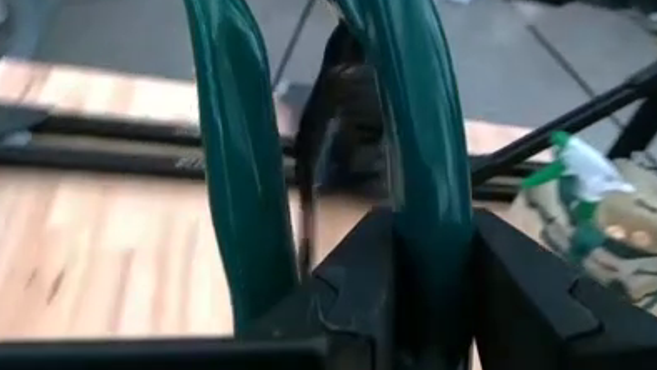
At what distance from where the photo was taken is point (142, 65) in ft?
7.214

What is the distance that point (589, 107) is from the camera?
61.9 cm

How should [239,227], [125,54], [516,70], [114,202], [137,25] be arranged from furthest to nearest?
[516,70] → [137,25] → [125,54] → [114,202] → [239,227]

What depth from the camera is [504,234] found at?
88mm

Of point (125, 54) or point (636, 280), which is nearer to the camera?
point (636, 280)

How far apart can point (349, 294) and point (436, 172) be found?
0.026 meters

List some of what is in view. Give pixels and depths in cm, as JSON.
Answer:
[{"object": "pruning shears", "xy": [344, 124], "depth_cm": 59.6}]

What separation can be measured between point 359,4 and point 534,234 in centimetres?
49.0

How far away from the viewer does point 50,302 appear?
0.449 m

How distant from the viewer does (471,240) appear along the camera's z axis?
90 millimetres

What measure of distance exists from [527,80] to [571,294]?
10.993 feet

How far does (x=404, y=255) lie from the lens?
0.293ft

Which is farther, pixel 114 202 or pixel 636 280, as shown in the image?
pixel 114 202

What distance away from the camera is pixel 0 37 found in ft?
6.894

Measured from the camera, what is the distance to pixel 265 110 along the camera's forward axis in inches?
3.59

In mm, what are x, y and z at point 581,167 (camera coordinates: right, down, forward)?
(246, -17, 504)

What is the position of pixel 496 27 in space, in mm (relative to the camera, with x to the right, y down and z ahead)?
(1186, -1115, 3652)

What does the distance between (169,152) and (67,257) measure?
15.5 centimetres
